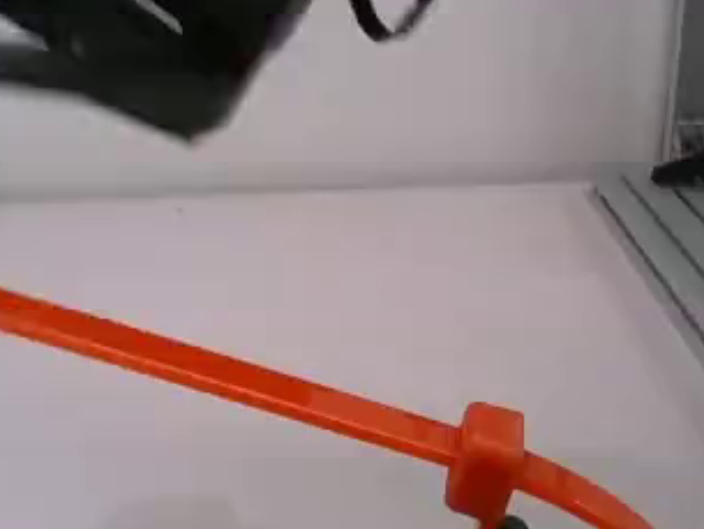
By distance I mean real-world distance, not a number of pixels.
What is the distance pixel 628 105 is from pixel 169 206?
1.575 feet

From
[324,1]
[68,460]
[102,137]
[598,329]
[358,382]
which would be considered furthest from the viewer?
[102,137]

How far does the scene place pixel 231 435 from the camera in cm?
56.8

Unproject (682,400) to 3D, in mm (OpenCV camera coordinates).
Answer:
(215, 89, 569)

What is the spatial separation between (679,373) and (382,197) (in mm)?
409

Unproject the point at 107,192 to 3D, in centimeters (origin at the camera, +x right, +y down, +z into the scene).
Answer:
(-24.8, -7.4, 96.4)

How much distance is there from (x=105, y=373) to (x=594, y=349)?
0.341 meters

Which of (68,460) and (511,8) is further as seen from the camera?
(511,8)

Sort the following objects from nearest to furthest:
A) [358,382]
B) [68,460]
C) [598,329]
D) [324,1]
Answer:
[68,460], [358,382], [598,329], [324,1]

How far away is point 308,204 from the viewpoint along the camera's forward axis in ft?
3.012

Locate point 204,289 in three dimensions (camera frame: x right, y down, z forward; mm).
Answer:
(-117, 20, 753)

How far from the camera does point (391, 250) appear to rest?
80.6 centimetres

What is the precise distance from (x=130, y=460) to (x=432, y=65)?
516mm

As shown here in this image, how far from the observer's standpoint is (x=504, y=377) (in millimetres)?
608

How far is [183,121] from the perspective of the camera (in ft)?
0.726

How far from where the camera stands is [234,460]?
0.543 m

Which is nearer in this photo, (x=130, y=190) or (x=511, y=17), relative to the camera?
(x=511, y=17)

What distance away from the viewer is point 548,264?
0.765m

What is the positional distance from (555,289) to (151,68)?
56.2cm

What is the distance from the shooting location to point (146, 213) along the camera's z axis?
0.915 metres

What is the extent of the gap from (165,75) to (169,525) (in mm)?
281

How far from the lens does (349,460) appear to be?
536 millimetres

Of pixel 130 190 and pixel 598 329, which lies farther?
pixel 130 190
